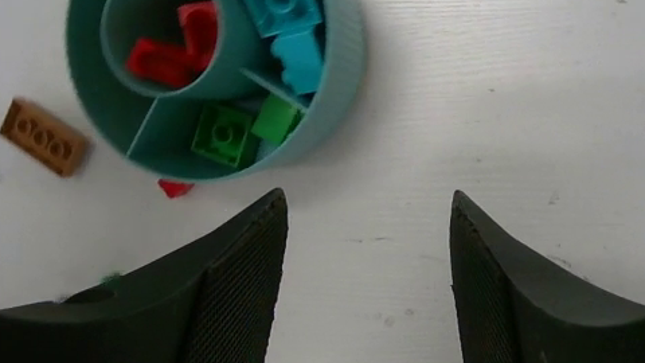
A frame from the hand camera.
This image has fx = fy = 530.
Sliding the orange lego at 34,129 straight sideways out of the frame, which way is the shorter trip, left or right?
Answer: left
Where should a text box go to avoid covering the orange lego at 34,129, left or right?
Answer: right
